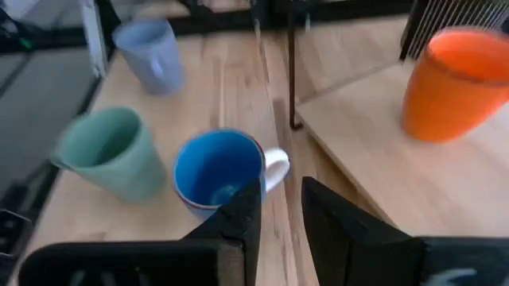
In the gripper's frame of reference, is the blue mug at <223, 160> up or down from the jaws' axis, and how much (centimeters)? Down: 6.1 centimeters
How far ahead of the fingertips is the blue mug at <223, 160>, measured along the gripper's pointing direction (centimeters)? 16.5 centimeters
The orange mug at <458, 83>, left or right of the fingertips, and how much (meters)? Right: 0.171 meters
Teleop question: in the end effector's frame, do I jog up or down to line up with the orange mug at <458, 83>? Up
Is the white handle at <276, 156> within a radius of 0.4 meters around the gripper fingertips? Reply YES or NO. YES
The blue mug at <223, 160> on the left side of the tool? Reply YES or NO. YES
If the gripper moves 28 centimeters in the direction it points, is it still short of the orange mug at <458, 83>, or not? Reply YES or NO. NO
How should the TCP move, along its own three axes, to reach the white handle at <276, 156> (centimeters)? Right: 0.8 centimeters; down: 5.0 centimeters; forward: 15.0 centimeters
